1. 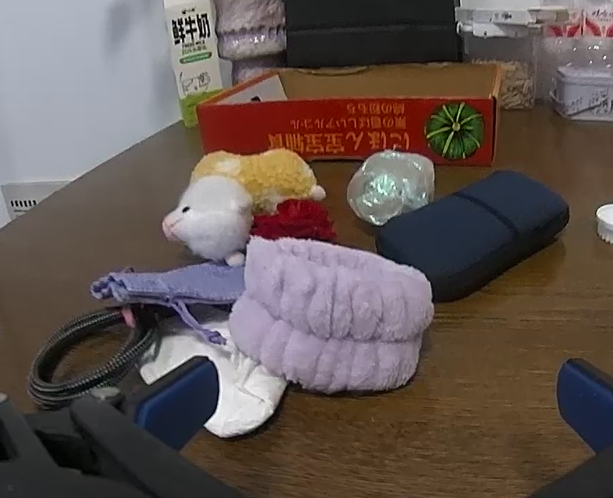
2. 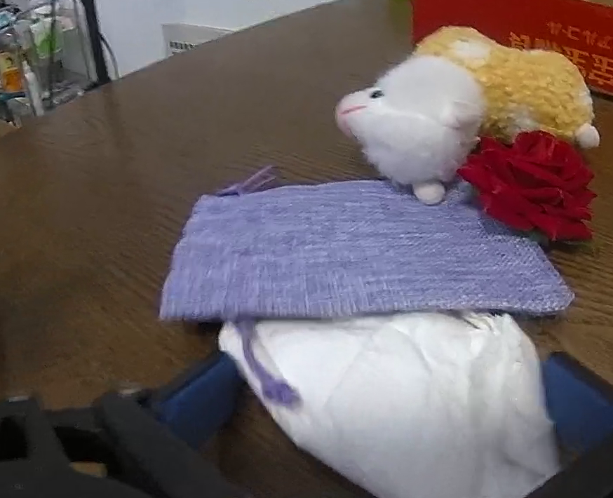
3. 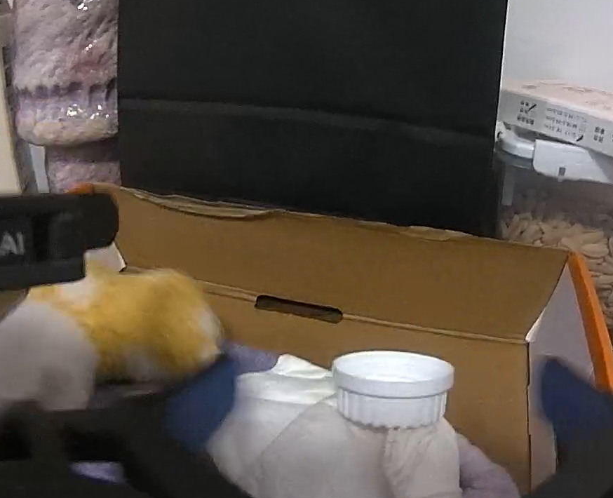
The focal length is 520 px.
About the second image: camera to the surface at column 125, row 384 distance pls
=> 169 millimetres or so.
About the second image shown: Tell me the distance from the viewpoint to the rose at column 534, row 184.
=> Somewhere near 185 millimetres.
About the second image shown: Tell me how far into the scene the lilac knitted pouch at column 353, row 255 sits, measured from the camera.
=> Maybe 197 millimetres.
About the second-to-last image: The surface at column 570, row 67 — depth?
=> 234 millimetres from the camera.
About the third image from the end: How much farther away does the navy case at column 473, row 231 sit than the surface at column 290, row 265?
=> 71 millimetres behind.
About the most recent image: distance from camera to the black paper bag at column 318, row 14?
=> It's roughly 271 millimetres from the lens.
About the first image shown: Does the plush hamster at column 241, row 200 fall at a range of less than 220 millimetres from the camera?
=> no
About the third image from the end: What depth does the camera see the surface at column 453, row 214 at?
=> Somewhere near 326 millimetres.
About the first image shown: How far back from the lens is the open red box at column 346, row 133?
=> The depth is 519 millimetres.
